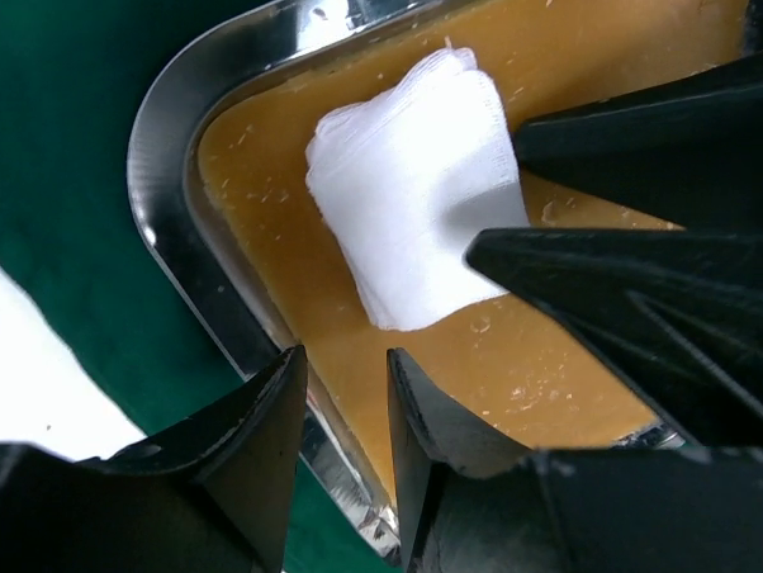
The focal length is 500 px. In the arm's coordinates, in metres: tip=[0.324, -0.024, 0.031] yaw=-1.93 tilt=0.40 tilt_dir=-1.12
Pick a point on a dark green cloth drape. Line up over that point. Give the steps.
Dark green cloth drape: pixel (60, 66)
Spot straight below the gripper: (337, 330)
Error right in the image ≈ -0.055 m
Error up in the image ≈ 0.082 m
Image right, in the arm's axes = (cos(yaw), sin(yaw)) = (cos(-1.93), sin(-1.93)) = (-0.352, -0.936)
Image up, in the arm's axes = (-sin(yaw), cos(yaw)) = (0.936, -0.352)
Move = error right × image right + error up × image up = -0.055 × (-0.352, -0.936) + 0.082 × (0.936, -0.352) = (0.096, 0.023) m
Goal = tip + move = (0.324, -0.024) + (0.096, 0.023) = (0.420, -0.001) m
Length of the move = √(0.096² + 0.023²) = 0.099 m
Lined up before moving (within 0.02 m)? 0.099 ≥ 0.02, so no
